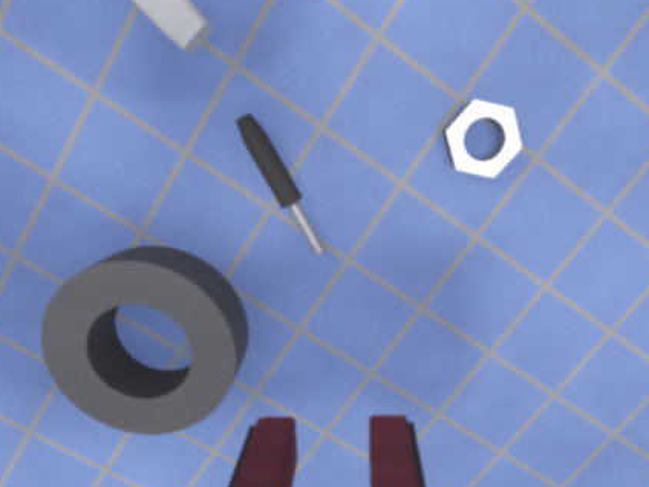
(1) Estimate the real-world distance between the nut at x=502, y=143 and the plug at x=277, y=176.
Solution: 6.7 centimeters
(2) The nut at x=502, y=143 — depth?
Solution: 14.3 centimeters
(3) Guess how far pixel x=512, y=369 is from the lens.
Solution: 16.7 centimeters
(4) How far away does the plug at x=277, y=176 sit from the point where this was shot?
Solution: 15.0 centimeters
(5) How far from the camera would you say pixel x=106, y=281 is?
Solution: 14.9 centimeters
